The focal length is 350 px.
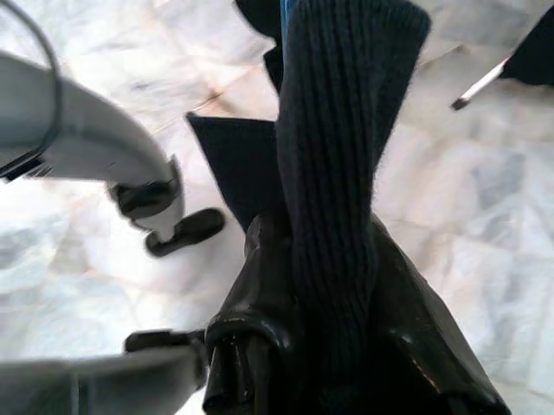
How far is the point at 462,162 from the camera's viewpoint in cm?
87.6

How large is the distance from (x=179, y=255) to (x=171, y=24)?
70.0 centimetres

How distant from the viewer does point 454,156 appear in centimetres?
88.0

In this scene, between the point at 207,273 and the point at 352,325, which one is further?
the point at 207,273

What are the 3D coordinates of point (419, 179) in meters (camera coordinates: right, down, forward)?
(0.356, -0.058, 0.869)

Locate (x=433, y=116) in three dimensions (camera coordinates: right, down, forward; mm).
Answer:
(412, -228, 915)

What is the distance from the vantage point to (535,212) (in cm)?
83.6

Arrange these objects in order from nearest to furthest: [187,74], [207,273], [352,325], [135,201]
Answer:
[352,325] → [135,201] → [207,273] → [187,74]

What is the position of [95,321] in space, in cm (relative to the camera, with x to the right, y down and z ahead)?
(-40.1, 26.2, 76.2)

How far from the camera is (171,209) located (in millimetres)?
492

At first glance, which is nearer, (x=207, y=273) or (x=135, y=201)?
(x=135, y=201)

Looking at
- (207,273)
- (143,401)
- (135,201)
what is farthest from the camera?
(207,273)

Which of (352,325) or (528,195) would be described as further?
(528,195)

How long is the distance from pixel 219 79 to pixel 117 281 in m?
0.596

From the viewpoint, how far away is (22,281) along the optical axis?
31.52 inches

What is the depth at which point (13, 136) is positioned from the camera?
24.1cm

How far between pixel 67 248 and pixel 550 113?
126.3cm

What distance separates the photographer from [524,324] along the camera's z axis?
754 millimetres

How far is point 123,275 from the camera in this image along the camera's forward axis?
793 millimetres

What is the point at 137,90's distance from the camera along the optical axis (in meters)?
0.960

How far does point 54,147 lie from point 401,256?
0.294m

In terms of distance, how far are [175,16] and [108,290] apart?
2.652 ft

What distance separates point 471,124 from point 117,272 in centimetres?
95.3
